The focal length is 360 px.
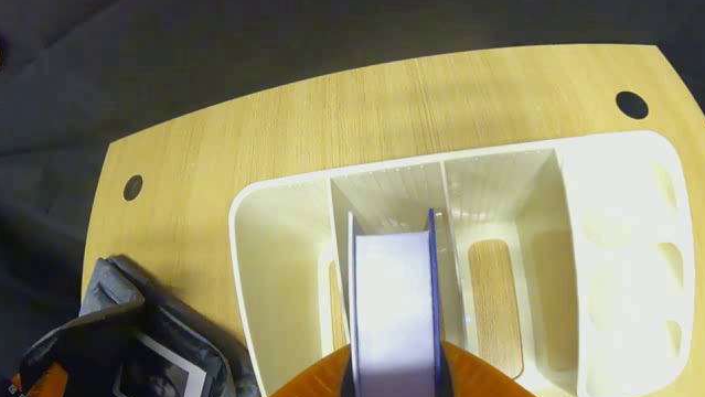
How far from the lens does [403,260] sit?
0.463 feet

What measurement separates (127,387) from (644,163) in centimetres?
71.4

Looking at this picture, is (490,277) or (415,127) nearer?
(490,277)

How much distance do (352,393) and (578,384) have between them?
0.616 ft

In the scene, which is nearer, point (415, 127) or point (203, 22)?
point (203, 22)

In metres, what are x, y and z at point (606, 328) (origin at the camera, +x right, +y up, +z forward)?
(0.177, -0.104, 0.188)

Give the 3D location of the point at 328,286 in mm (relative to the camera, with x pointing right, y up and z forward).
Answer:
(-30, -118, 409)

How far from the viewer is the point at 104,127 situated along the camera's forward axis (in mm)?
603

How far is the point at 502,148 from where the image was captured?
22.6cm

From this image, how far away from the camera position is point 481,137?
17.38 inches

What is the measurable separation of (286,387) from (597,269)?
21.9cm

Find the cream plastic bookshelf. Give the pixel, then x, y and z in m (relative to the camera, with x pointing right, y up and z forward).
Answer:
(627,243), at (0.199, -0.036, 0.201)

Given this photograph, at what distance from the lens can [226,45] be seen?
43.5 centimetres

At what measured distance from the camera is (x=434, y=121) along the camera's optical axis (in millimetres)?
470

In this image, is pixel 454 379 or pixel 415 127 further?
pixel 415 127

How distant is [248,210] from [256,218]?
1.5cm

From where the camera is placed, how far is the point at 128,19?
0.328 m

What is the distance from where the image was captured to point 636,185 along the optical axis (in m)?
0.204
